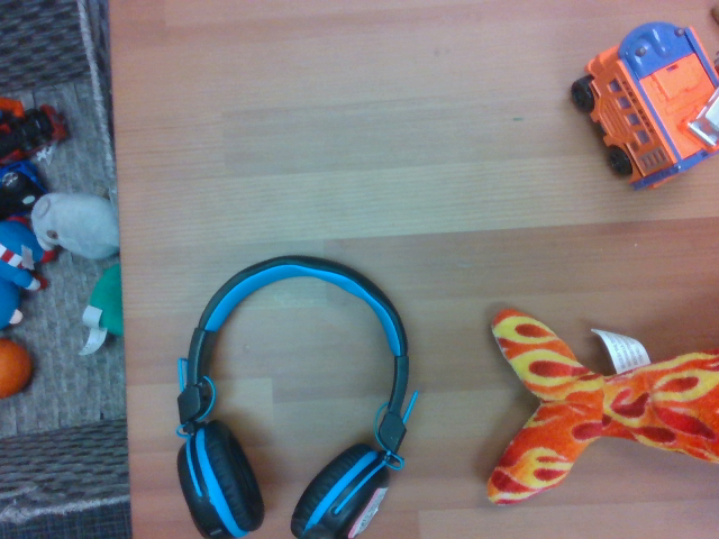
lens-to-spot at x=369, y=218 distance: 44.1 cm
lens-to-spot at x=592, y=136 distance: 43.8 cm
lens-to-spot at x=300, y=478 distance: 43.3 cm
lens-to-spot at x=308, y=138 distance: 44.4 cm
